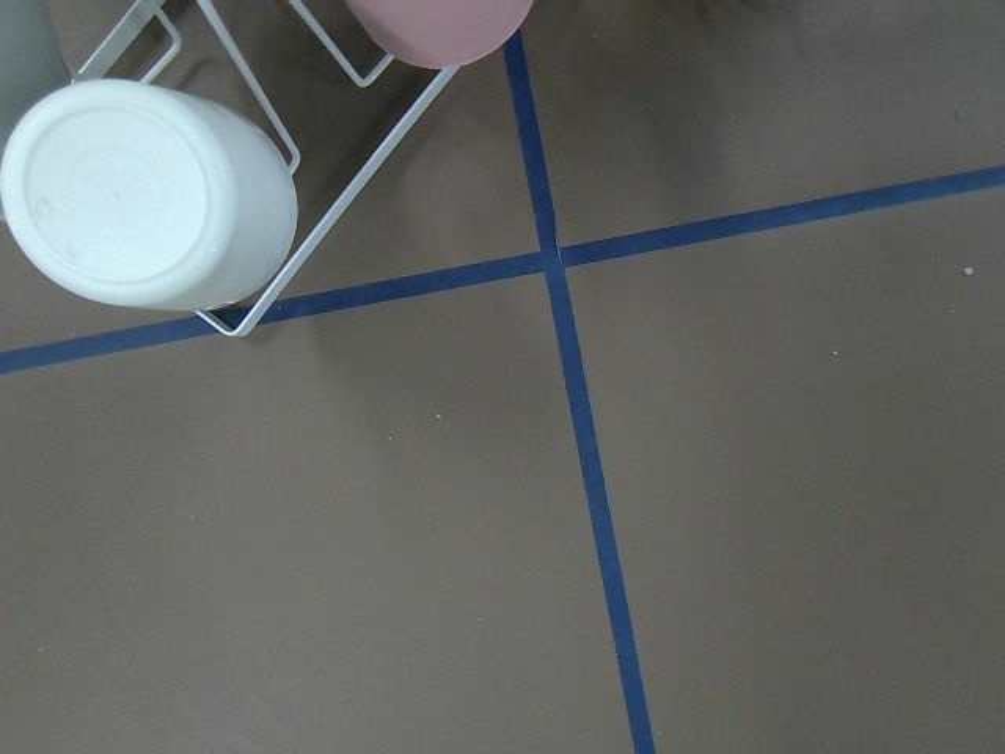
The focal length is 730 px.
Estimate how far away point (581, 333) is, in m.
0.348
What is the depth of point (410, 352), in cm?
34.7
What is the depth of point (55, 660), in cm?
34.7
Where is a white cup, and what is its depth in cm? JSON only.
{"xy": [145, 193], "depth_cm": 18.7}
